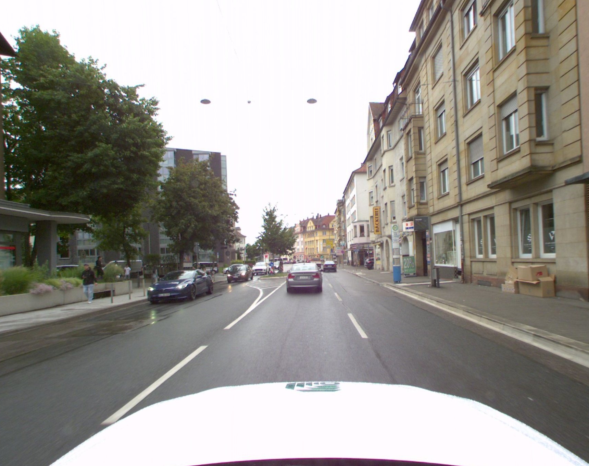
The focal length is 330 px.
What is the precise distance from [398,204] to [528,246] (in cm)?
1742

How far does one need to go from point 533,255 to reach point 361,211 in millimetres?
45174

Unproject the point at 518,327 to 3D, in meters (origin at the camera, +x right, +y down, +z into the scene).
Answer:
(4.55, 1.89, 6.42)

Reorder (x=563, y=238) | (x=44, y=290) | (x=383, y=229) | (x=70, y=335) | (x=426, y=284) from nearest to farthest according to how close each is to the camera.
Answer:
(x=70, y=335) < (x=563, y=238) < (x=44, y=290) < (x=426, y=284) < (x=383, y=229)

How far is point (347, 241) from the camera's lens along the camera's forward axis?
73100 millimetres

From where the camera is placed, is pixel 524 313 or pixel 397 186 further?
pixel 397 186

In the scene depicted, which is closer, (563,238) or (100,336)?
(100,336)

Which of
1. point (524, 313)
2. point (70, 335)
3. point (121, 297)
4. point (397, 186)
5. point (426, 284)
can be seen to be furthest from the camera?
point (397, 186)

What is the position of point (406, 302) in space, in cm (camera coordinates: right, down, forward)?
(406, 249, 1165)

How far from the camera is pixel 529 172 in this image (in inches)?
397

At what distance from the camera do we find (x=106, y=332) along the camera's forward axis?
330 inches

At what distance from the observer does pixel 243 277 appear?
28.6 m

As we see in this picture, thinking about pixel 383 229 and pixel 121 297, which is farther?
pixel 383 229

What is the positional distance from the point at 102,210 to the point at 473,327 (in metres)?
29.0

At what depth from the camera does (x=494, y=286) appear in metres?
13.5

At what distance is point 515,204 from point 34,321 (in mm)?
17153

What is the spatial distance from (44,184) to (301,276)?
79.9 ft

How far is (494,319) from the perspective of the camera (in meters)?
7.31

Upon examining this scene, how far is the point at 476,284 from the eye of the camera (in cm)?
1502

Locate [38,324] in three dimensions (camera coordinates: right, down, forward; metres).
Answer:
(-7.75, 2.78, 10.27)

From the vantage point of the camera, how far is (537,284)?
10154 millimetres

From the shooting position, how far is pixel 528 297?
33.4 ft

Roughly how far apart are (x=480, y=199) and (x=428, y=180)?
6955 mm
